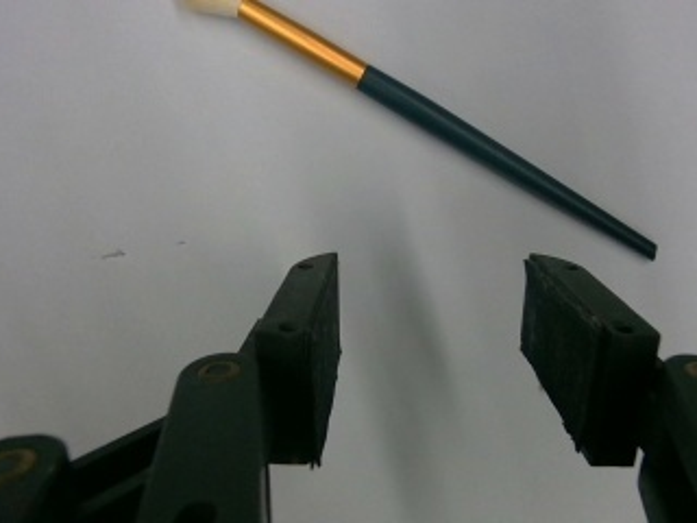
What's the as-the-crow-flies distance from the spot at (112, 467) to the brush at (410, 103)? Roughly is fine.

11cm

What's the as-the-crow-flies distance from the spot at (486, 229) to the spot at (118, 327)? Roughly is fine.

11cm

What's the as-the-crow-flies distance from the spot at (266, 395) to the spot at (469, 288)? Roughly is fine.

9cm

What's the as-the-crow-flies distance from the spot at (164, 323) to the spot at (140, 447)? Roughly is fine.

8cm

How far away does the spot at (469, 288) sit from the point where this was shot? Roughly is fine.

14cm

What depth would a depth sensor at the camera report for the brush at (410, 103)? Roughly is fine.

13cm

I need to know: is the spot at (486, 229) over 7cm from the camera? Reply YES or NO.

YES

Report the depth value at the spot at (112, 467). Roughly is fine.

6cm

